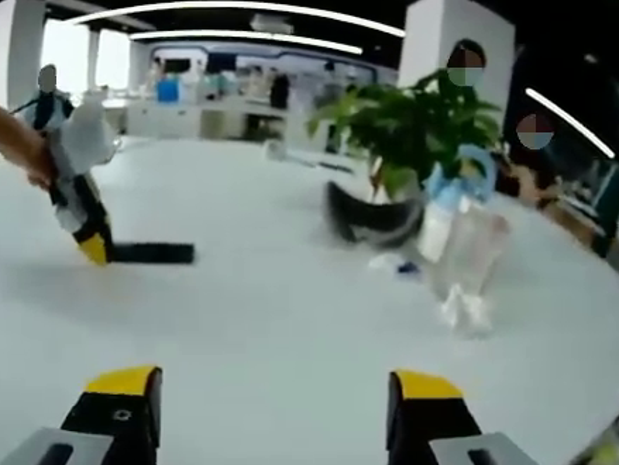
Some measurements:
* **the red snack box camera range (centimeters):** red snack box not found
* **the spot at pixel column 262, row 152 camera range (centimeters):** 98.4
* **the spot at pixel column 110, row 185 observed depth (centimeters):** 55.7
